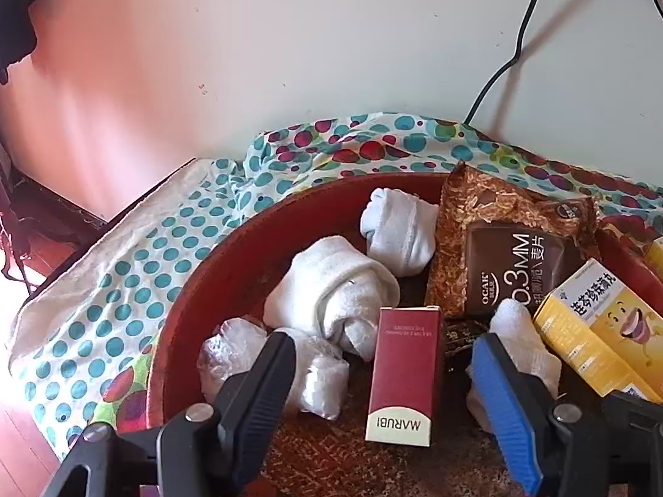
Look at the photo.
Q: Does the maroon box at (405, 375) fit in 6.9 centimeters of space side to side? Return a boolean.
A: True
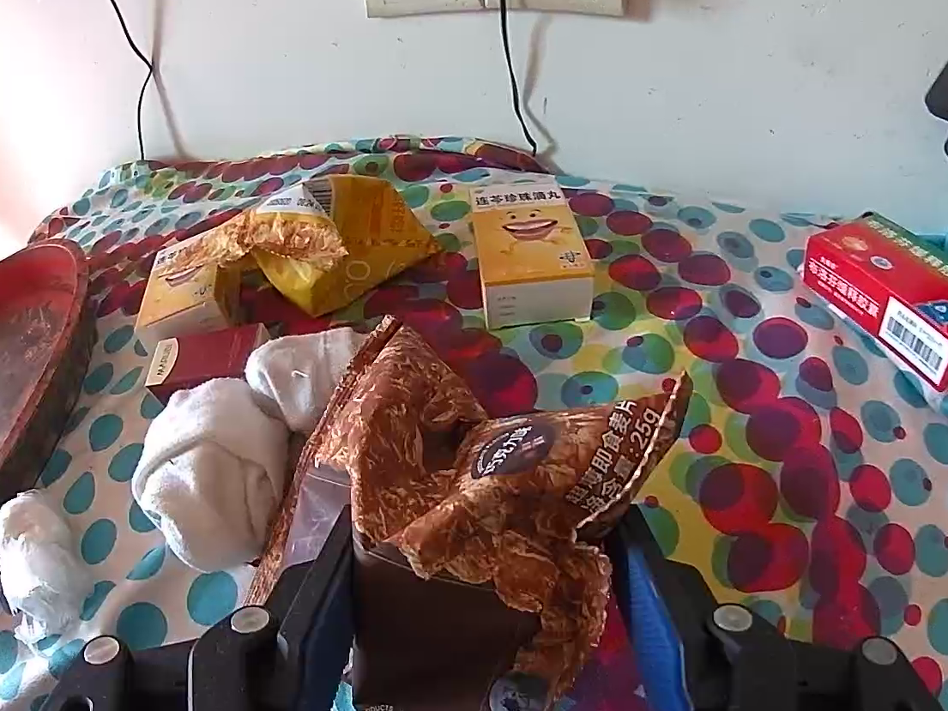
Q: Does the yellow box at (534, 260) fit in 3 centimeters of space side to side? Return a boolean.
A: False
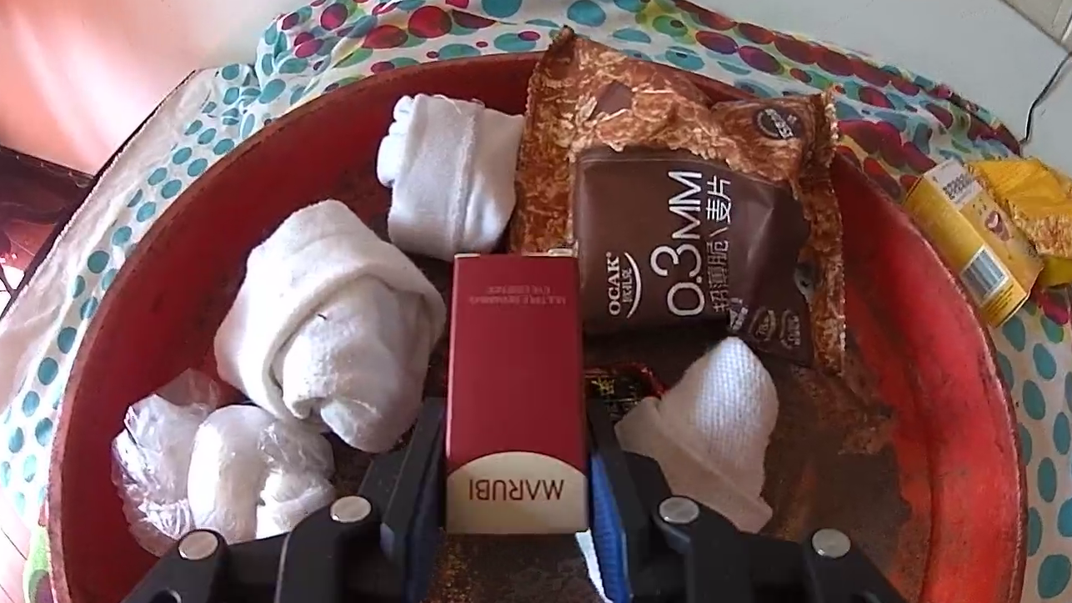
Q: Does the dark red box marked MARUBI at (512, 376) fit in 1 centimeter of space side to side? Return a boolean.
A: False
